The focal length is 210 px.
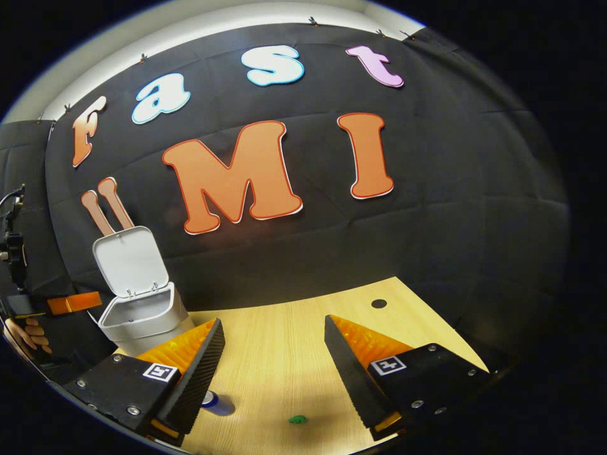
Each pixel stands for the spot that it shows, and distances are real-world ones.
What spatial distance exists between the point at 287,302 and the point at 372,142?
0.57 metres

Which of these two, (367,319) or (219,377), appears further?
(367,319)

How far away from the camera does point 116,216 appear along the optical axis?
39.1 centimetres

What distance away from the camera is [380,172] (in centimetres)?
49.0

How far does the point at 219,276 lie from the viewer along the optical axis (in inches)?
20.65

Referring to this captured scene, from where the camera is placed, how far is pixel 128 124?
0.34 metres

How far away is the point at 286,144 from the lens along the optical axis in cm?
43.8

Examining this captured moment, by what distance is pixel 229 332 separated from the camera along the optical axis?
1.559ft

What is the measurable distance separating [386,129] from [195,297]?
31.16 inches

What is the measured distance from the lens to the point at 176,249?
1.571ft

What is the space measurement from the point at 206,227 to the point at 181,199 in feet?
0.35

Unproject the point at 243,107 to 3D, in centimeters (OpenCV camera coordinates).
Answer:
(-12.8, -32.9, 39.2)

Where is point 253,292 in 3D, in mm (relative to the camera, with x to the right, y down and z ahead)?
(-141, 218, 558)

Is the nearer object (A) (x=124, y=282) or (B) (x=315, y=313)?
(A) (x=124, y=282)

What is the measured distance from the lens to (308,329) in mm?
463

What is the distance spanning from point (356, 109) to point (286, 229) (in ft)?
1.33

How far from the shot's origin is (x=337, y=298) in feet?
1.89

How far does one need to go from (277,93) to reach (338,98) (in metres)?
0.15

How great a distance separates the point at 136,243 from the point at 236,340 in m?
0.38

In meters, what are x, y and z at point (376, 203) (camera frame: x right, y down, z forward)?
(0.197, -0.073, 0.516)

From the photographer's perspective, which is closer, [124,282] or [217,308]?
[124,282]
